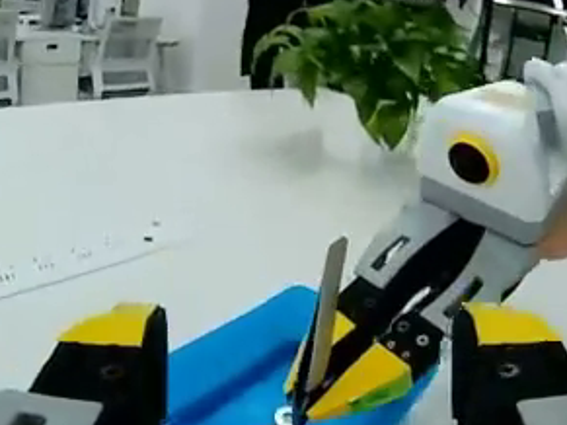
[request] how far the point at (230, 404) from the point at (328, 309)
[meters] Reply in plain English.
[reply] The vector from the point at (230, 404) to the point at (328, 309) has a length of 0.141 metres.
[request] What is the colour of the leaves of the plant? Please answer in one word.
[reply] Green
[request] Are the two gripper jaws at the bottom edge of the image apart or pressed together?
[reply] Apart
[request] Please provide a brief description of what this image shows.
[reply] A robotic gripper holds a thin, elongated object over a blue container on a white table, with a leafy plant and office furniture in the background, while another pair of gripper jaws is visible in the foreground.
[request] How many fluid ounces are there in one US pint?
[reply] There are 16 US fluid ounces in one US pint.
